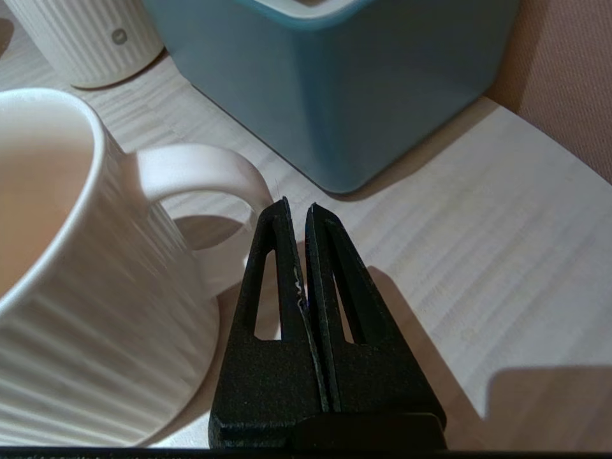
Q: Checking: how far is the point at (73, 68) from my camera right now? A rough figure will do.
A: 27 cm.
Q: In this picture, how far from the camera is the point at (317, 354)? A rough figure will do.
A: 8 cm.
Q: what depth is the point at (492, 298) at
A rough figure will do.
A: 16 cm.
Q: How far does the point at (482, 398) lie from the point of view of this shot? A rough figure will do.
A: 14 cm.
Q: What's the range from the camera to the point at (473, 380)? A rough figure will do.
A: 14 cm.
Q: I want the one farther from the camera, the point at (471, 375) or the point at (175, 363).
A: The point at (471, 375).
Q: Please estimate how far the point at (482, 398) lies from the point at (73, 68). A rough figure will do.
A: 31 cm.
